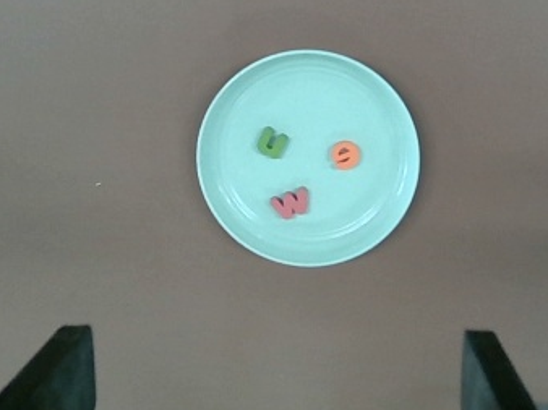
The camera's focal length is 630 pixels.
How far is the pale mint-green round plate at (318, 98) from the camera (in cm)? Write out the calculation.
Real size ≈ 19.8 cm
Opposite edges: (196, 158), (419, 158)
Apparent size = 419 − 196 = 223 px
Depth = focal length × real size / apparent size = 630 × 19.8 / 223 = 55.9 cm
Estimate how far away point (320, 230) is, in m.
0.59
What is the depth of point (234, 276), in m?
0.60
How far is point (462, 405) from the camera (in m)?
0.15
